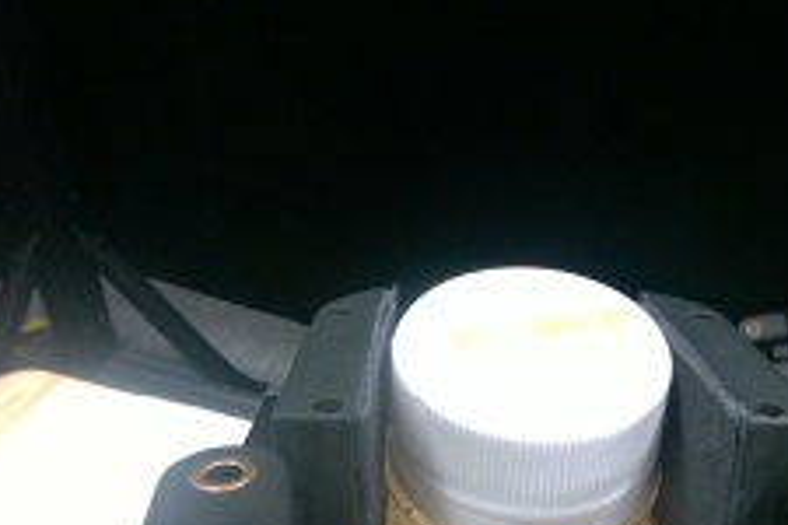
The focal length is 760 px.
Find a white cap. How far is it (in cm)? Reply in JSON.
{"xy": [530, 369], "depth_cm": 9.2}
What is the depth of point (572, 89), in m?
0.931
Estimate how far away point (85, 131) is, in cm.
123.3
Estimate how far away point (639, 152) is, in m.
0.942
